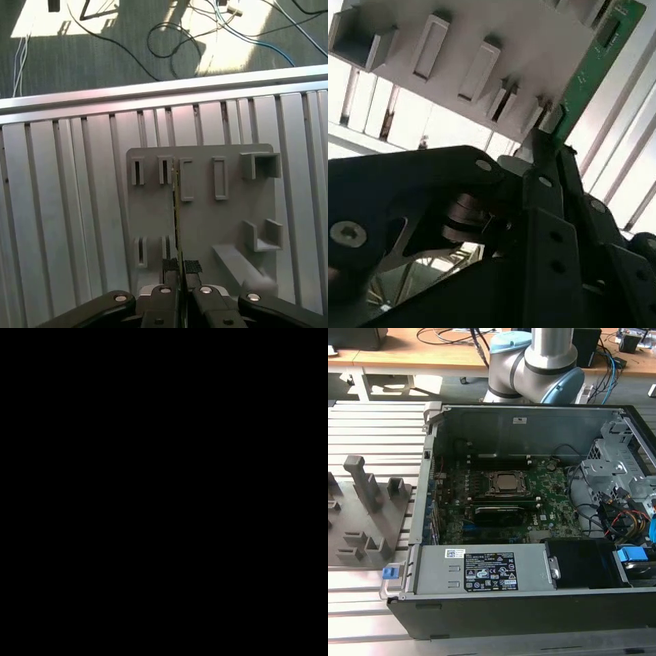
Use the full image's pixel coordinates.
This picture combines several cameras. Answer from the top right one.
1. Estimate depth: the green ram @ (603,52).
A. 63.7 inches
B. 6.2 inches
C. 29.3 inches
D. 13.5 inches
B
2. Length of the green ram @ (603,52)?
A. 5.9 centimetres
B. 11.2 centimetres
A
